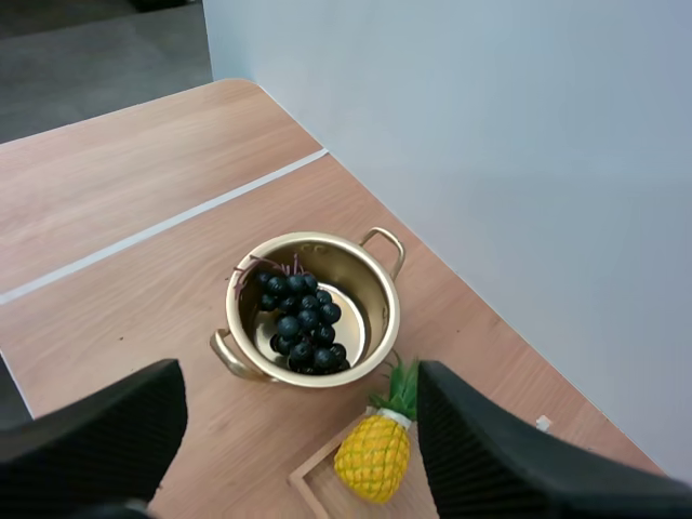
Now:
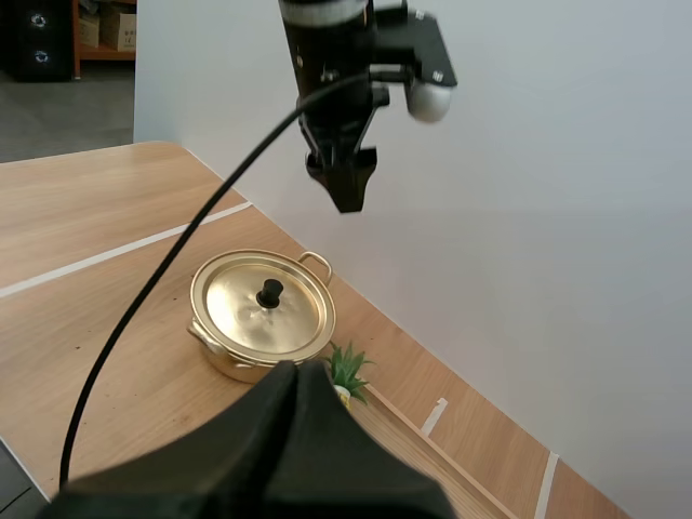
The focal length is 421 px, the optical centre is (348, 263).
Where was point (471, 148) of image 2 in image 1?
[625, 80]
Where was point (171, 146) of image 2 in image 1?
[242, 84]
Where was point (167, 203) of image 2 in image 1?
[230, 158]
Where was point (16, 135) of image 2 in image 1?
[141, 70]
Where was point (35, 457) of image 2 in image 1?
hidden
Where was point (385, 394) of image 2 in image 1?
hidden
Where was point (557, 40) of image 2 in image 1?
out of view
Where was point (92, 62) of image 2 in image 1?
out of view
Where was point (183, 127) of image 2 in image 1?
[253, 60]
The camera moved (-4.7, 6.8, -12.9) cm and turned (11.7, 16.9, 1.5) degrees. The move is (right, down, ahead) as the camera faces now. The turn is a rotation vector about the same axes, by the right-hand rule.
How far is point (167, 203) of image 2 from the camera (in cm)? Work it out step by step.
Same point in image 1: (230, 158)
Lens distortion: small
With the camera's turn undone = (230, 158) rotated by (-11.7, -16.9, -1.5) degrees = (83, 244)
Parallax in x = 83 - 167 = -84 px
Pixels from centre = 83 - 348 = -265 px
Depth = (focal length · move right - pixels from centre · move ahead) / parallax = (421 · (-4.7) - (-265) · (-12.9)) / (-84) = (-1978.7 - 3418.5) / (-84) = -5397.2 / (-84) = 64.3 cm
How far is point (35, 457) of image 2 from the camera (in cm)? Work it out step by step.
Same point in image 1: hidden, so can't triangulate
Estimated depth ≈ 35.6 cm
